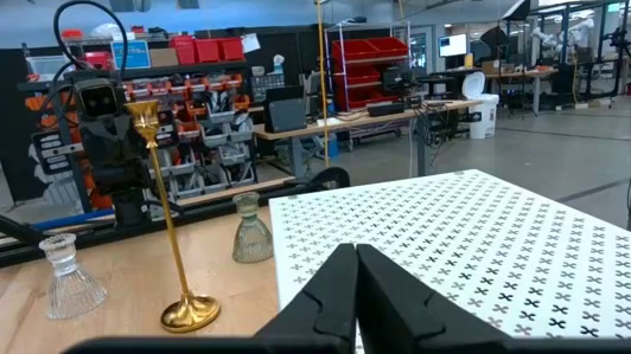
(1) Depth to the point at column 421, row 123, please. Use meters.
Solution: 3.254 m or so.
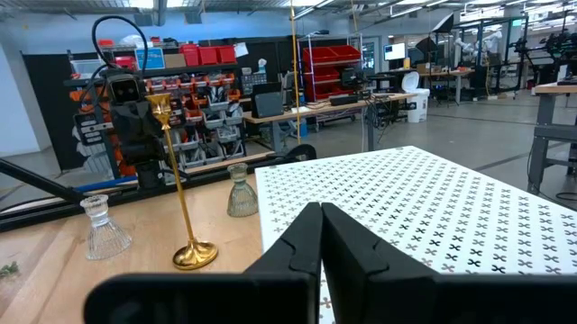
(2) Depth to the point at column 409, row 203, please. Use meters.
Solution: 0.254 m or so.
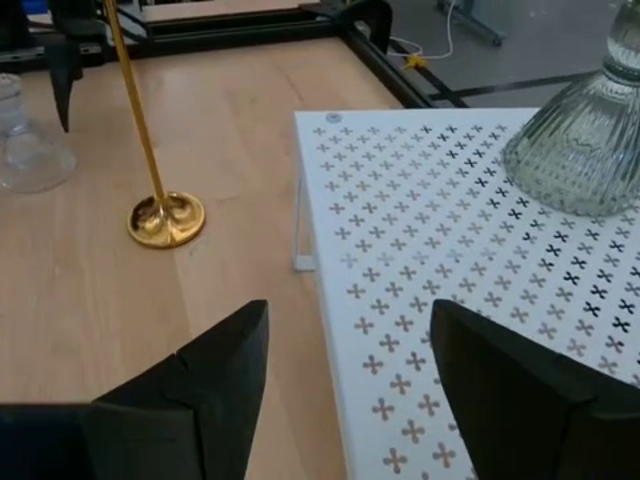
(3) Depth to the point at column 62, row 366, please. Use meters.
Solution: 0.292 m or so.
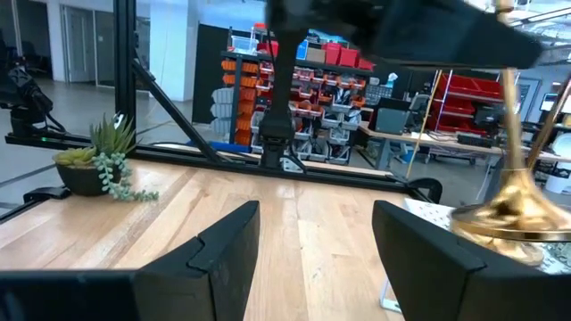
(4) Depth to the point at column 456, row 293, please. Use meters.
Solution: 0.061 m or so.
